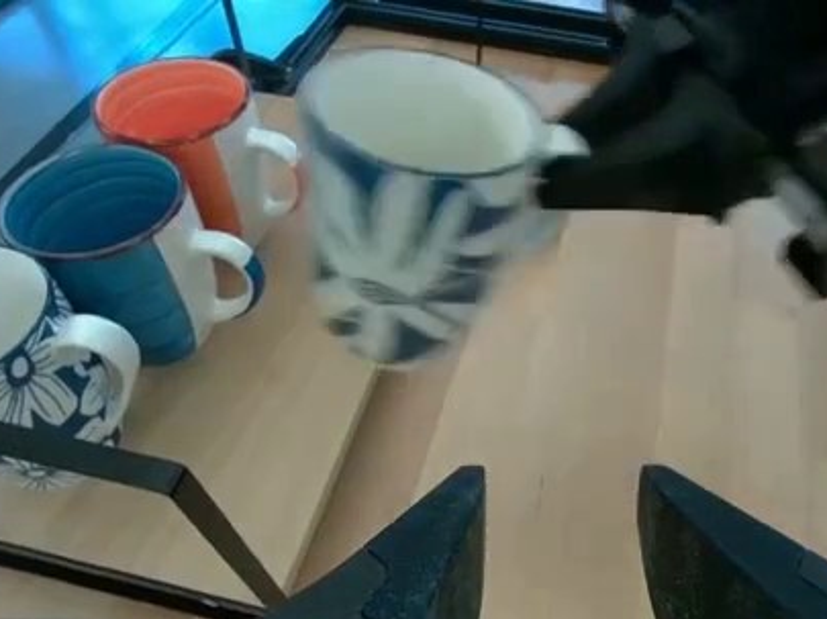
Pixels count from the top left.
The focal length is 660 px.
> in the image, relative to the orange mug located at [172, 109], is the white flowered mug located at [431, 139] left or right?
right
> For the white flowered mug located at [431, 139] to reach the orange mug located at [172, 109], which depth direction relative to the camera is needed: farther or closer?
farther
